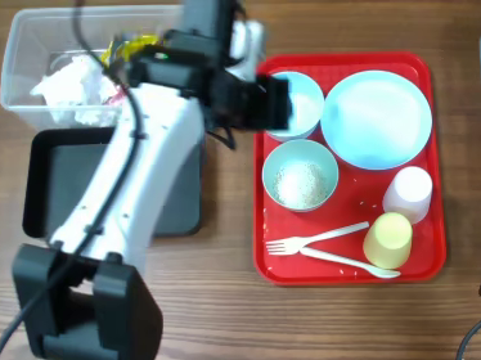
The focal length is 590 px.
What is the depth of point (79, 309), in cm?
48.7
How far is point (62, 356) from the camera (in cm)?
48.4
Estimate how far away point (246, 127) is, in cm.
72.4
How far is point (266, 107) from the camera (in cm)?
71.5
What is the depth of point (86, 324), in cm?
47.9
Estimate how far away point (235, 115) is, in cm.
68.7
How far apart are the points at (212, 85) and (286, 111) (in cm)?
18.3
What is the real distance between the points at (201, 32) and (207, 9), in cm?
2.4
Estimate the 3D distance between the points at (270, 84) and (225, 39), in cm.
10.0
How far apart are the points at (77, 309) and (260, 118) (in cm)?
33.2
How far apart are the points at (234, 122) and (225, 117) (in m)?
0.034
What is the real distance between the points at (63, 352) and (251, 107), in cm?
36.1
